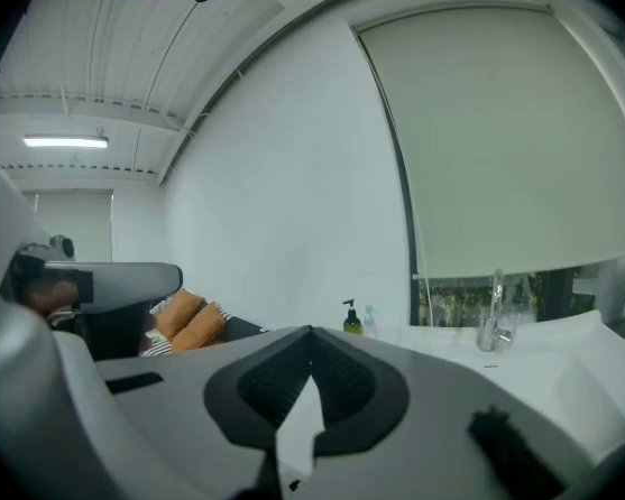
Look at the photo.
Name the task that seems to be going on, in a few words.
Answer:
Unclear, perhaps handling items near a sink
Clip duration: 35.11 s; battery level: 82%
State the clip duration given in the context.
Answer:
The clip duration is 35.11 s.
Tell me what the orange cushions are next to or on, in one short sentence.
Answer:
The orange cushions are next to a black-and-white striped item.
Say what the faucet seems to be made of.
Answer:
The faucet seems to be made of shiny, chrome-like metal.
Please tell me the depth of the pump bottle at (x=354, y=320) as seen from the camera.
Answer:
About 492 mm
